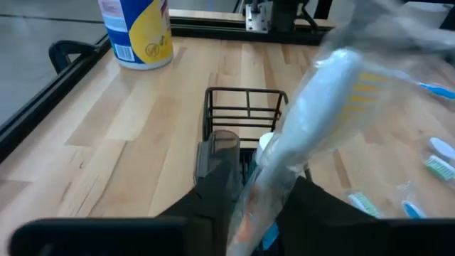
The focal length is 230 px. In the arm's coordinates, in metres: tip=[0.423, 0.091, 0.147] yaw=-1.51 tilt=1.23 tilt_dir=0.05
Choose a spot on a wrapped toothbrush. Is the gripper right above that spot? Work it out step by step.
Wrapped toothbrush: at (313, 121)
Spot straight below the gripper: below the image
Offset right in the image ≈ 0.015 m
Offset up in the image ≈ -0.017 m (measured in the arm's xy plane; from this camera angle, the point appears above the landing spot)
Image right, in the arm's axes = (cos(yaw), sin(yaw)) = (cos(-1.51), sin(-1.51)) = (0.061, -0.998)
Image up, in the arm's axes = (-sin(yaw), cos(yaw)) = (0.998, 0.061)
Move = offset right × image right + offset up × image up = 0.015 × (0.061, -0.998) + (-0.017) × (0.998, 0.061) = (-0.016, -0.016) m
Target = tip + move = (0.423, 0.091) + (-0.016, -0.016) = (0.407, 0.075) m
Length of the move = √((-0.016)² + (-0.016)²) = 0.023 m
Lined up (within 0.02 m)? 0.023 ≥ 0.02, so no
